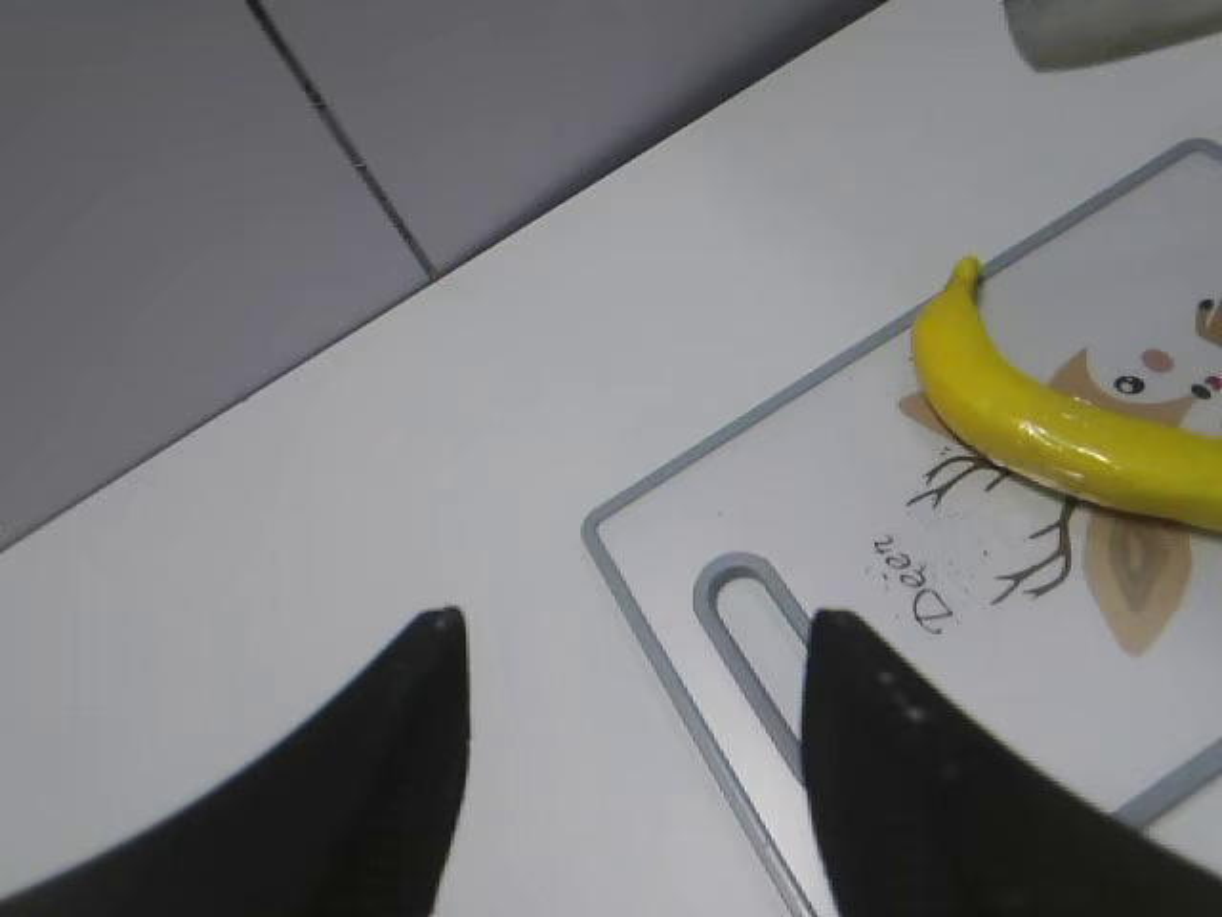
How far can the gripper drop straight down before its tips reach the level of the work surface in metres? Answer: 0.283 m
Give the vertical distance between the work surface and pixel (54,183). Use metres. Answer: 0.166 m
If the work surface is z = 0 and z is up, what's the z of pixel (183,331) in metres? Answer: 0.059 m
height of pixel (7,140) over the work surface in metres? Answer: 0.194 m
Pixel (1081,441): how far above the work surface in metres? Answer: 0.039 m
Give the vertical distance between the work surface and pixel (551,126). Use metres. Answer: 0.045 m
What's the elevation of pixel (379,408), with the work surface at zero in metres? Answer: 0.000 m
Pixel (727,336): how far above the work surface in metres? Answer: 0.000 m
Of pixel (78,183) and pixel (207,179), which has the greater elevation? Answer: pixel (78,183)
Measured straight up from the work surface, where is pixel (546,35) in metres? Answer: 0.096 m
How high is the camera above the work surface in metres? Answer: 0.398 m
